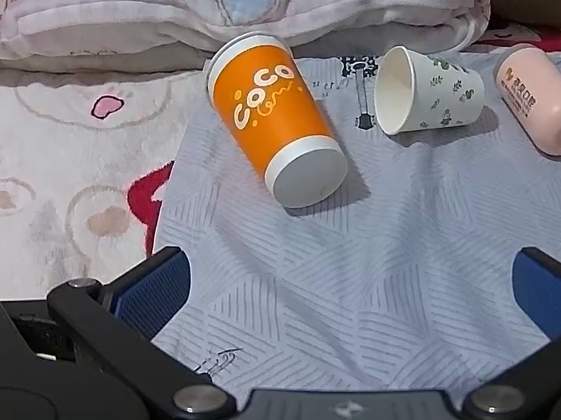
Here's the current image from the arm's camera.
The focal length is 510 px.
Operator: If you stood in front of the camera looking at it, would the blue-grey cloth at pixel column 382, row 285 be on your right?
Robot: No.
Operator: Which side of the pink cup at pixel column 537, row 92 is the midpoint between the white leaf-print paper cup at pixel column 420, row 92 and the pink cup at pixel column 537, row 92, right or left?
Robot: Left.
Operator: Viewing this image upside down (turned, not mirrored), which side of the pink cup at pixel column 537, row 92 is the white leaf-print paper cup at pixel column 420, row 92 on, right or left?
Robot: Right.
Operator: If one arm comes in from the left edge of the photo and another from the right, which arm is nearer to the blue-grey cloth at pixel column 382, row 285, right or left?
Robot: Right.
